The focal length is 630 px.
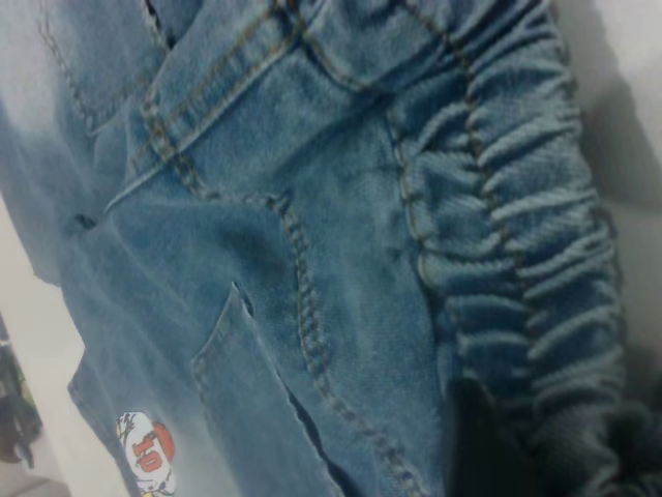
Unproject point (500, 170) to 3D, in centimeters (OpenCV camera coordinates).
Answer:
(3.7, -1.8, 13.5)

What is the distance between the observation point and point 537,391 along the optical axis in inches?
4.89

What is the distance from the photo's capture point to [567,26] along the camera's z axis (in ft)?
0.402

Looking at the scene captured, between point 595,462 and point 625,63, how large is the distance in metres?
0.072

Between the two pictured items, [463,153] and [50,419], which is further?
[50,419]

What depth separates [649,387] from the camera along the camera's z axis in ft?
0.436

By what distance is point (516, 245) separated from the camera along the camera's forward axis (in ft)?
0.439

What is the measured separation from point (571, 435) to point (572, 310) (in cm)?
3.2

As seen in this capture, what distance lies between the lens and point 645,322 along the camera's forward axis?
130mm

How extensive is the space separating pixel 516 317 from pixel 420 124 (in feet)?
0.160

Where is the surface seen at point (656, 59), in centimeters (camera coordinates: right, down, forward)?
(5.9, -3.5, 11.3)

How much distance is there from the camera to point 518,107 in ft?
0.428

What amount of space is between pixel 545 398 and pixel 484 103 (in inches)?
2.44

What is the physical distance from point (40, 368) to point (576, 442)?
0.752 meters

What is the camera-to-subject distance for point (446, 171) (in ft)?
0.466

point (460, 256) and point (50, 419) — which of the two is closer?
point (460, 256)

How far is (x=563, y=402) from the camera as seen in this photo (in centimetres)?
11.3

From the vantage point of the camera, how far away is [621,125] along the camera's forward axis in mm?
120

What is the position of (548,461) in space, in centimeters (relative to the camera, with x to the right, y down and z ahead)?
(4.0, 3.7, 11.4)
